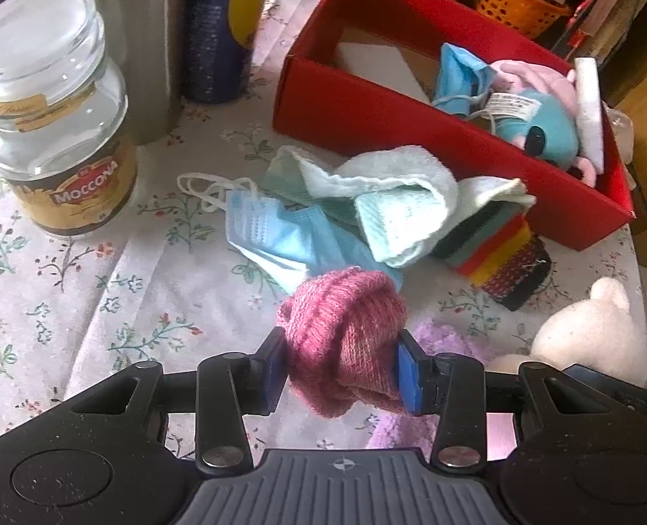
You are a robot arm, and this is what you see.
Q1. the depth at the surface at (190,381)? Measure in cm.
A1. Roughly 9.1 cm

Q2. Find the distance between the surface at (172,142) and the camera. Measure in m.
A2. Roughly 0.250 m

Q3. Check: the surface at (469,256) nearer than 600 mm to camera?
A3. Yep

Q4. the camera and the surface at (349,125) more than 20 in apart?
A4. Nope

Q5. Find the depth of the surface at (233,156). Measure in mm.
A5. Roughly 258 mm

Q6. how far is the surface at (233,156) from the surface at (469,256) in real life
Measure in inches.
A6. Roughly 6.7 in

